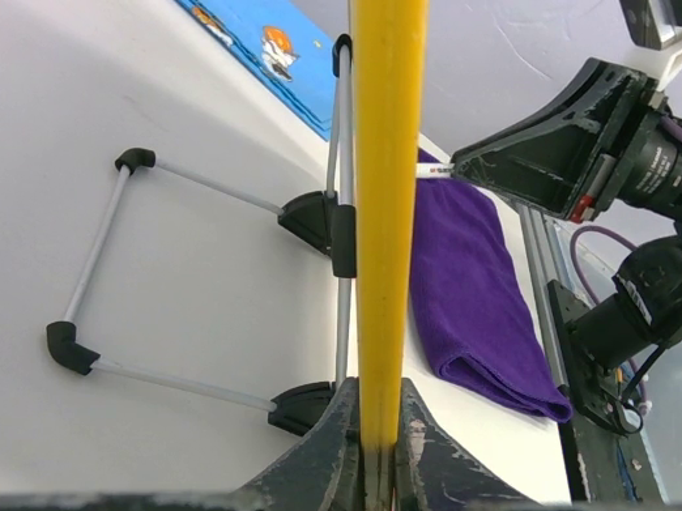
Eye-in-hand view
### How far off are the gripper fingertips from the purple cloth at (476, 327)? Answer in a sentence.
The purple cloth at (476, 327) lies roughly 30.1 centimetres from the fingertips.

